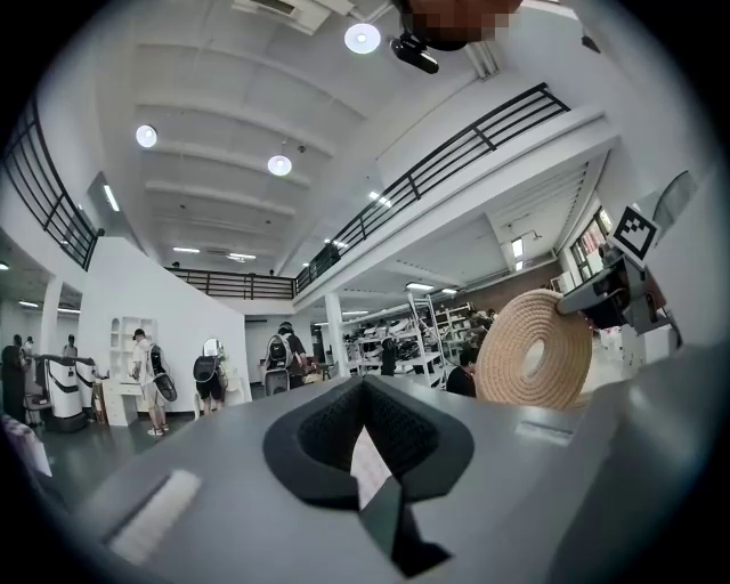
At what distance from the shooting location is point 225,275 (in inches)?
176.00

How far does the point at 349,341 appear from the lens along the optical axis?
3.44 m

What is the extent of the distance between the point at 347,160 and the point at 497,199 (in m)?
3.98

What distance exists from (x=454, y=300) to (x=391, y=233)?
5568 mm

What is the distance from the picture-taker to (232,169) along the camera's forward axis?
3.72m

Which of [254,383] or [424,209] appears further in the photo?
[254,383]

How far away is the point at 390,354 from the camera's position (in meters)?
2.23

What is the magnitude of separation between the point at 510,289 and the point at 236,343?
8389mm

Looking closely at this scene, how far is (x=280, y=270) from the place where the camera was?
25.393 feet

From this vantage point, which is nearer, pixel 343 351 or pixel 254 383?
pixel 343 351

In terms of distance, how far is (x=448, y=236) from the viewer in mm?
2850

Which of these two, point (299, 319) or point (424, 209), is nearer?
point (424, 209)

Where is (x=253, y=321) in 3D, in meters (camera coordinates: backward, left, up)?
(-5.347, 3.872, -1.099)

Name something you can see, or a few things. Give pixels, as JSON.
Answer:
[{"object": "lid", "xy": [535, 366]}]

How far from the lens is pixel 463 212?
1.77m

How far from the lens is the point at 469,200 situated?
1710 millimetres

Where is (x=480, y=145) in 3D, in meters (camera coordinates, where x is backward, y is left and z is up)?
(-1.716, -1.639, 2.044)

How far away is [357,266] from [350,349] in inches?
111.20
